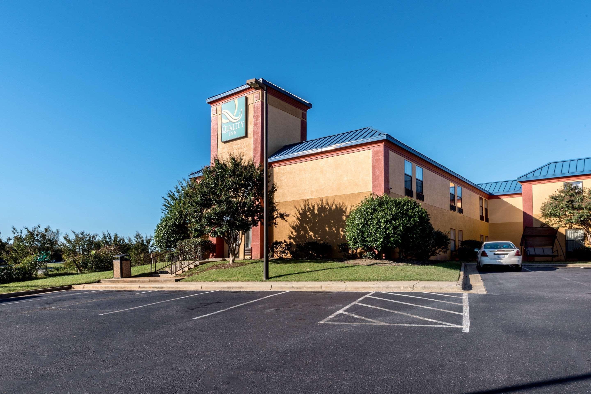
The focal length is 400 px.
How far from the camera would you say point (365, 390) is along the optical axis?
4156 millimetres

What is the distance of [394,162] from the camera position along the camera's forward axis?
21.8 m

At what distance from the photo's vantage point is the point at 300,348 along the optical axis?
5824 mm

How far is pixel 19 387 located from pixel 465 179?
107 ft

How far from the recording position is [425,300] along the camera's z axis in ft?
32.4

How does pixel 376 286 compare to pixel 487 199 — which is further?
pixel 487 199

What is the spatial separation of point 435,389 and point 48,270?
28.9 meters

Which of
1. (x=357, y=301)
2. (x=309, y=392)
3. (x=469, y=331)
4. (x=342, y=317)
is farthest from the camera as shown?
(x=357, y=301)

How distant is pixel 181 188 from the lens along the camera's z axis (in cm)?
2486

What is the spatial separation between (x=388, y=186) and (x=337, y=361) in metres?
16.4

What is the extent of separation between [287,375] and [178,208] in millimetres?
21404

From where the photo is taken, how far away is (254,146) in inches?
981

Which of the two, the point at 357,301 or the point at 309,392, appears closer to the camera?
the point at 309,392

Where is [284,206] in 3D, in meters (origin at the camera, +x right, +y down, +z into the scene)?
(-0.69, 0.61, 24.22)

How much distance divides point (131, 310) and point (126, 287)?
23.3 feet

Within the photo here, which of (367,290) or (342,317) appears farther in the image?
(367,290)

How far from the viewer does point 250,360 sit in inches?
211

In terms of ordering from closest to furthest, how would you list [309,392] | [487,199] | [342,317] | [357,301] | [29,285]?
[309,392], [342,317], [357,301], [29,285], [487,199]

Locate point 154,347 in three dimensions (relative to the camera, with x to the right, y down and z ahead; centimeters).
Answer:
(-222, 238, 628)

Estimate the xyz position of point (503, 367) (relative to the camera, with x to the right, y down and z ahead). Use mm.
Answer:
(2467, 2026, 4723)

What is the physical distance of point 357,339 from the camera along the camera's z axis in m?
6.23

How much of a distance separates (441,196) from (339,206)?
9.85 m

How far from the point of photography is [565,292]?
10.5m
